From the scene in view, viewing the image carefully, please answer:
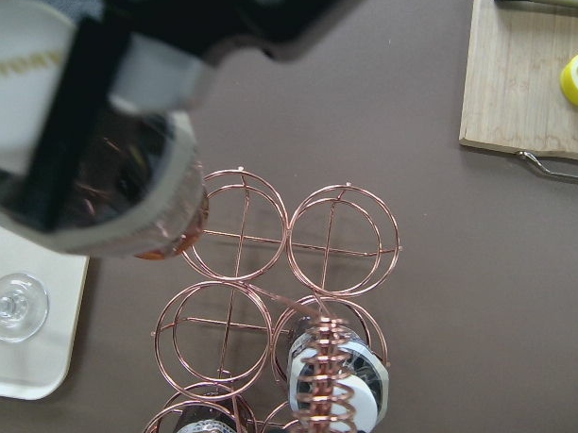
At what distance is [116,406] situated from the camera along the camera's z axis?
0.43 m

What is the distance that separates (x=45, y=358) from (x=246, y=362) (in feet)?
0.67

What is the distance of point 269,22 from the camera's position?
74 mm

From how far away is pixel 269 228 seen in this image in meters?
0.47

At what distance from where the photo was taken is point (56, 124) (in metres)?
0.08

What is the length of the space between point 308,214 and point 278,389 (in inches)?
7.03

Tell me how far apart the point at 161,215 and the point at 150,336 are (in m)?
0.36

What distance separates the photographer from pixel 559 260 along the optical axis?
45.1cm

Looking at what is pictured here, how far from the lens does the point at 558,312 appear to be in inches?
17.37

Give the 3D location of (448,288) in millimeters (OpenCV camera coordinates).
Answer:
(162, 73, 449)

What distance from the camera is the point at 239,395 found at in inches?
16.94

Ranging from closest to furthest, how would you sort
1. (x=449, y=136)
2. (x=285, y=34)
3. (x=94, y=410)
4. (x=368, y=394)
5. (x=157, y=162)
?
1. (x=285, y=34)
2. (x=157, y=162)
3. (x=368, y=394)
4. (x=94, y=410)
5. (x=449, y=136)

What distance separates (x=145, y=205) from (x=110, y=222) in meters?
0.01

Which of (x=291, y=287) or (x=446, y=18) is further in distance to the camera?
(x=446, y=18)

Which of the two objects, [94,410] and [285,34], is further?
[94,410]

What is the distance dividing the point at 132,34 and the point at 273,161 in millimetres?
404

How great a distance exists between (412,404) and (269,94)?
356 mm

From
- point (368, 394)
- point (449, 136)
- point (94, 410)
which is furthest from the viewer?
point (449, 136)

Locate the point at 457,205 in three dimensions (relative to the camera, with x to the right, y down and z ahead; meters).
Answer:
(0.178, -0.012, 0.464)

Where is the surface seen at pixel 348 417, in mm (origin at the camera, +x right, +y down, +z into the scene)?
(31, 104, 228)

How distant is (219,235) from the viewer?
465 mm

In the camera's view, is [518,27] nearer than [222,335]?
No

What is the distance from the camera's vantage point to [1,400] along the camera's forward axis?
43.8cm
